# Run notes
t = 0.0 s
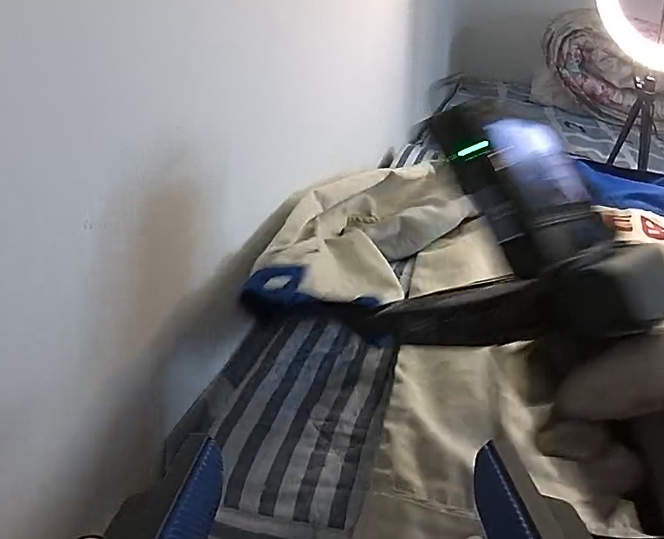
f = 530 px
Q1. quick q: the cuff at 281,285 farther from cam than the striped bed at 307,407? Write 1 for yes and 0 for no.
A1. 1

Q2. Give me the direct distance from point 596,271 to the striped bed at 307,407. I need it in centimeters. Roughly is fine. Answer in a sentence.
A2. Measured point to point, point 596,271 and the striped bed at 307,407 are 25 cm apart.

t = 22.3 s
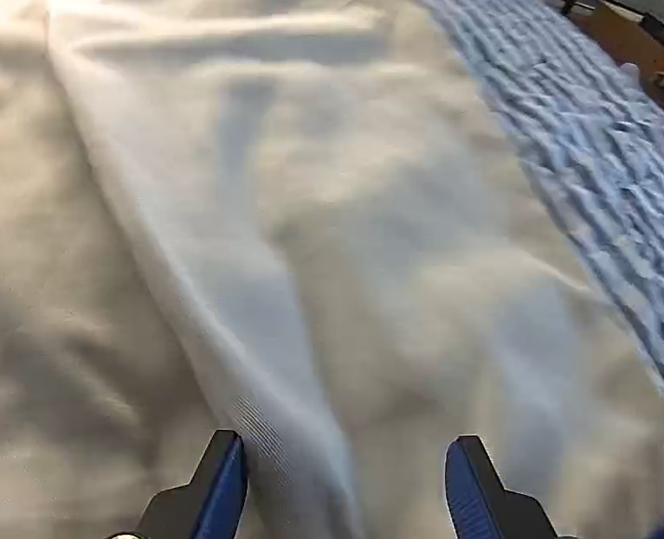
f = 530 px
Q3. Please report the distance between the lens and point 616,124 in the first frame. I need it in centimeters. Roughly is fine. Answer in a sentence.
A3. The range from the camera to point 616,124 in the first frame is 127 cm.

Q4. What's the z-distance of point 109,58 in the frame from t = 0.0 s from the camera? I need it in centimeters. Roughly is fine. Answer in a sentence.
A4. The range from the camera to point 109,58 in the frame from t = 0.0 s is 23 cm.

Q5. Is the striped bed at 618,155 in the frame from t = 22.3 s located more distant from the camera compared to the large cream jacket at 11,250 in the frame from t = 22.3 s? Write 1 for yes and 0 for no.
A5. 1

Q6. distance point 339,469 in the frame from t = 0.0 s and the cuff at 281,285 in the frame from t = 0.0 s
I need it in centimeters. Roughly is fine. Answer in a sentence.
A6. The cuff at 281,285 in the frame from t = 0.0 s lies at a distance from point 339,469 in the frame from t = 0.0 s of about 17 cm.

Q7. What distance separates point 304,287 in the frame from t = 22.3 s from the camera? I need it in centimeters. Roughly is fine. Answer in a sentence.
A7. The range from the camera to point 304,287 in the frame from t = 22.3 s is 16 cm.

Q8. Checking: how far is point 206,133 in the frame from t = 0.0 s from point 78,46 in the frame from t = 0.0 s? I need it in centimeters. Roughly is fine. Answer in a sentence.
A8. The vector from point 206,133 in the frame from t = 0.0 s to point 78,46 in the frame from t = 0.0 s has a length of 13 cm.

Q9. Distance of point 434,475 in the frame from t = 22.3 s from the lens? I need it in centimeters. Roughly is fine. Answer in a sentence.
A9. Measured from the camera, point 434,475 in the frame from t = 22.3 s is 14 cm away.

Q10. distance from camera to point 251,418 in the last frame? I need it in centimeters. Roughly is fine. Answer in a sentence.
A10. From where the picture was taken, point 251,418 in the last frame is about 12 cm away.

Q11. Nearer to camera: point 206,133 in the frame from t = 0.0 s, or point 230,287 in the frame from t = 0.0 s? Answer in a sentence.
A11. Measured from the camera, the closer of point 206,133 in the frame from t = 0.0 s and point 230,287 in the frame from t = 0.0 s is point 206,133 in the frame from t = 0.0 s.

